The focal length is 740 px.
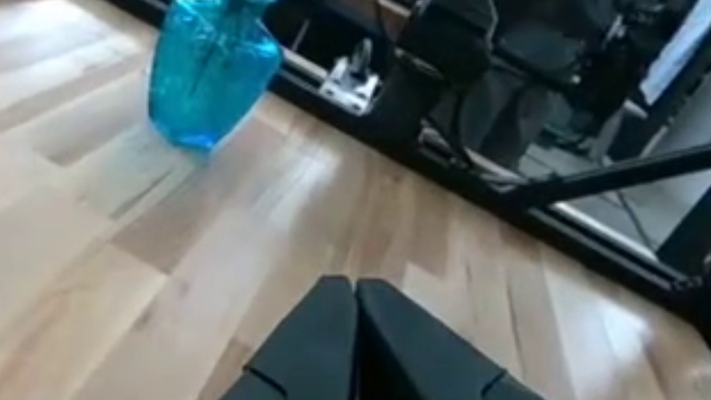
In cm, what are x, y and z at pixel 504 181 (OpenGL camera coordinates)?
(14.7, 1.9, -75.6)

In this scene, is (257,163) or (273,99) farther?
(273,99)

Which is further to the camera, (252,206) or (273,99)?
(273,99)

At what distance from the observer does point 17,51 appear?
1.728ft

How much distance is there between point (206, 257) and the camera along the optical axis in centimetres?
42.4

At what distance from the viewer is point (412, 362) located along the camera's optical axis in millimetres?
78

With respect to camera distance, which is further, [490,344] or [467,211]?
[467,211]

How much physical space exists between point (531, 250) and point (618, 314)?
94mm

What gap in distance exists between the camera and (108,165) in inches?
17.85

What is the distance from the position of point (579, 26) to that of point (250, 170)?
0.821 ft

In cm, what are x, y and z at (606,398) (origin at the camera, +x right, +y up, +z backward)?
(17.2, -13.7, -52.9)

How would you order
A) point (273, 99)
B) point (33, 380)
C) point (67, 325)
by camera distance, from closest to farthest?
point (33, 380) < point (67, 325) < point (273, 99)

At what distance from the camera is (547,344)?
0.556 m

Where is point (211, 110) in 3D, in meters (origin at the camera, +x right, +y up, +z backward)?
(-0.102, 0.063, -0.516)

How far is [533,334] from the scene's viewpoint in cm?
56.0

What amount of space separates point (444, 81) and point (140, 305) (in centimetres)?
43.9

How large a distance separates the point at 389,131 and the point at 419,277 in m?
0.230

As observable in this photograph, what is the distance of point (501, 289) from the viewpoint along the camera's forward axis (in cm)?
60.1

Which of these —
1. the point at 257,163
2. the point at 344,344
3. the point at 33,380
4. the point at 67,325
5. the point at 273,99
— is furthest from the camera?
the point at 273,99

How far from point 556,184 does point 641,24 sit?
9.79 inches

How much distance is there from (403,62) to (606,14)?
29.3 centimetres

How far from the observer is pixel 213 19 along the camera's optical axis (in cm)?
49.1

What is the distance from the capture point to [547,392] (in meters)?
0.494
